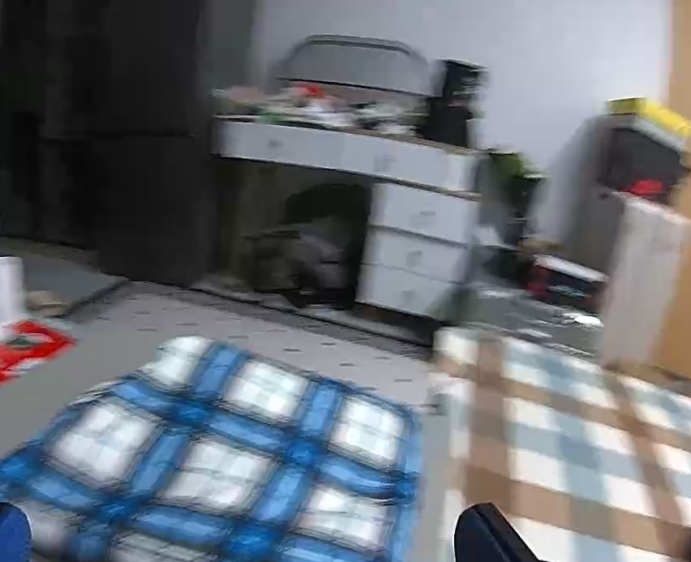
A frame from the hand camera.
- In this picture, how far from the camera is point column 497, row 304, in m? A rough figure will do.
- It's about 1.53 m away.
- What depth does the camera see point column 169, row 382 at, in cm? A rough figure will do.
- It's 35 cm away.
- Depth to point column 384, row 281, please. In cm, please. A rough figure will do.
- Point column 384, row 281 sits about 190 cm away.
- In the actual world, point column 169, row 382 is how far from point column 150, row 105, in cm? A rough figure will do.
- Close to 177 cm.
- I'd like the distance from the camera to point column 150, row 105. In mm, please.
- Point column 150, row 105 sits about 1809 mm away.
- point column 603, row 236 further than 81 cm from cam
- Yep.
